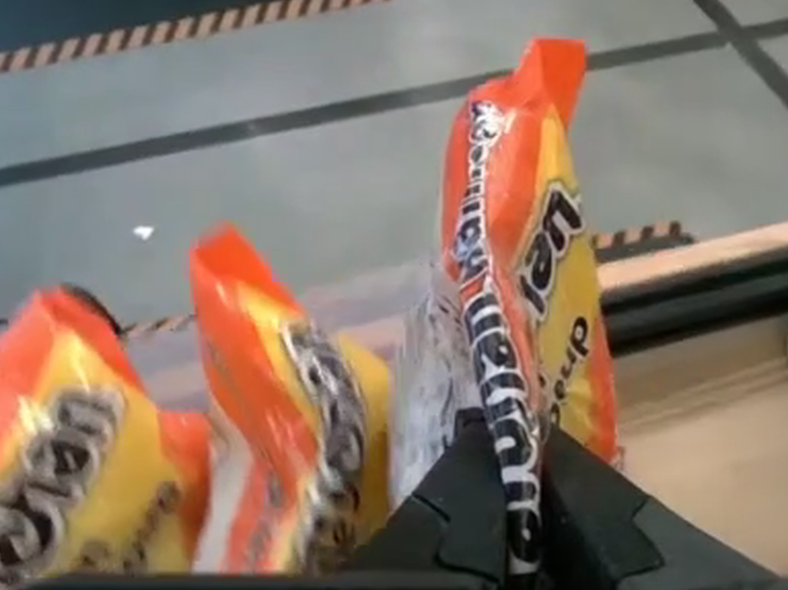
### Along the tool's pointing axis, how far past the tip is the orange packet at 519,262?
~1.3 cm

